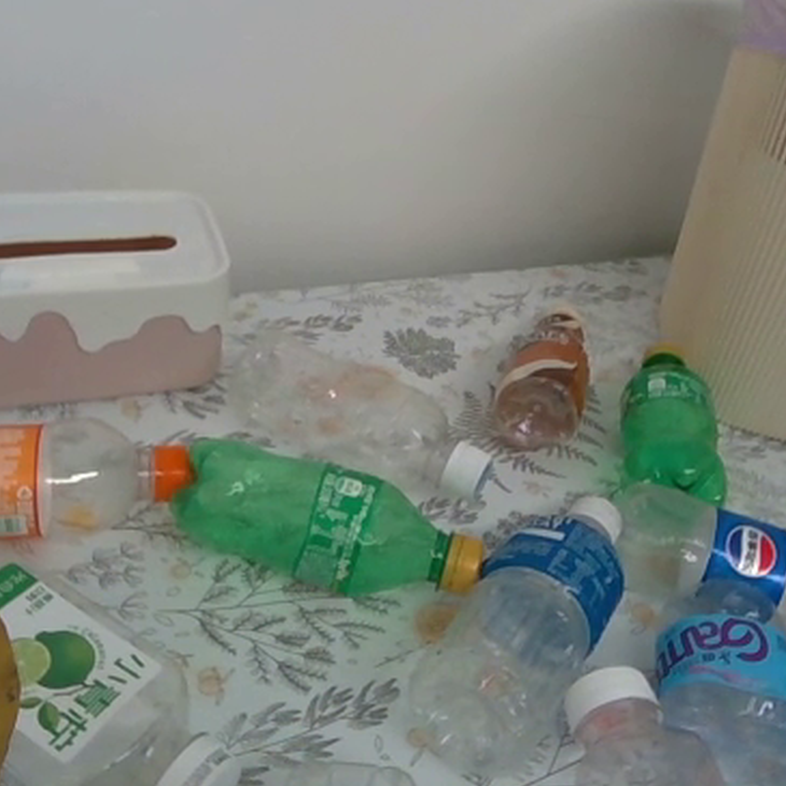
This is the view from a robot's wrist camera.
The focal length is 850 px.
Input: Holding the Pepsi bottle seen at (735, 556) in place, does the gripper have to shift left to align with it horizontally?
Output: No.
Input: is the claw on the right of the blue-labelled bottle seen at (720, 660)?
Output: No.
